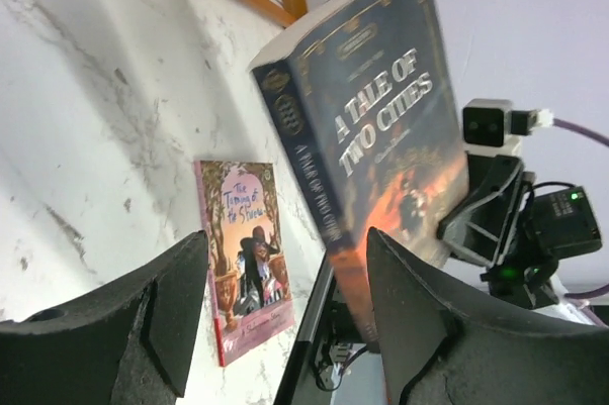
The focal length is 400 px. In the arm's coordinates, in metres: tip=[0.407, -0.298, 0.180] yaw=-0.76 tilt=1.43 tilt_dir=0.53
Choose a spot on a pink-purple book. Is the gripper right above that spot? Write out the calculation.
Pink-purple book: at (248, 248)
Going straight down, the gripper lands at: (23, 275)
Gap right in the image ≈ 0.224 m
Gap up in the image ≈ 0.061 m
Image right, in the arm's axes = (cos(yaw), sin(yaw)) = (cos(-0.76), sin(-0.76)) = (0.725, -0.689)
Image up, in the arm's axes = (-sin(yaw), cos(yaw)) = (0.689, 0.725)
Move = gap right × image right + gap up × image up = 0.224 × (0.725, -0.689) + 0.061 × (0.689, 0.725) = (0.204, -0.110) m
New position = tip + move = (0.407, -0.298) + (0.204, -0.110) = (0.611, -0.408) m
Length of the move = √(0.204² + (-0.110)²) = 0.232 m
Lined up (within 0.02 m)? 0.232 ≥ 0.02, so no
